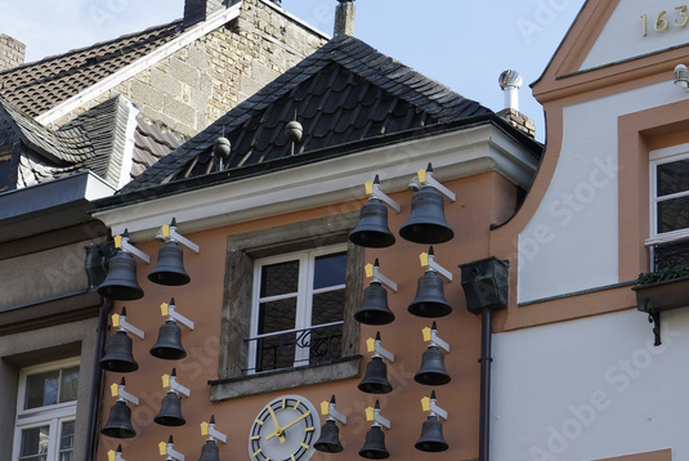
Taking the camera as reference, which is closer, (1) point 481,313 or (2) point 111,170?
(1) point 481,313

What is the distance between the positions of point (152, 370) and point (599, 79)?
5.00 metres

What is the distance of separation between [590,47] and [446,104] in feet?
4.90

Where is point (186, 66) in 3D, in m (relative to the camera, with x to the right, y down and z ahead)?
(-2.02, -2.10, 28.09)

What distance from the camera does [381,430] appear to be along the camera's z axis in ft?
60.8

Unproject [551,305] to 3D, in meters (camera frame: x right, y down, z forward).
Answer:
(1.71, 0.62, 18.28)

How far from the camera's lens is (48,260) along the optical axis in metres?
22.1

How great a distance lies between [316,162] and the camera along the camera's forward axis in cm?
2007

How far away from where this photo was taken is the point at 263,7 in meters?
29.9

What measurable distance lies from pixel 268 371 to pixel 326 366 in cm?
67

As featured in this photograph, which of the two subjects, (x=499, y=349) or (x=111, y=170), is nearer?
(x=499, y=349)

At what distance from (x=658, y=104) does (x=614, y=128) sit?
0.43 meters

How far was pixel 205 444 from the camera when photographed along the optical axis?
1937 centimetres

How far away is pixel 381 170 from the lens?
1974 centimetres

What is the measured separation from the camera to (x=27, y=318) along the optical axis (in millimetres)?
21771

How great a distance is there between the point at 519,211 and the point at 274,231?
2.57 meters

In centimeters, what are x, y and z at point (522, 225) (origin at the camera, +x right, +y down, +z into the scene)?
(151, -4, 1884)

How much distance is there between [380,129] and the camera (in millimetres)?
20283

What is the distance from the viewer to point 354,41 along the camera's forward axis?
21.9 m

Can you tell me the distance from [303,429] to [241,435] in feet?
2.20
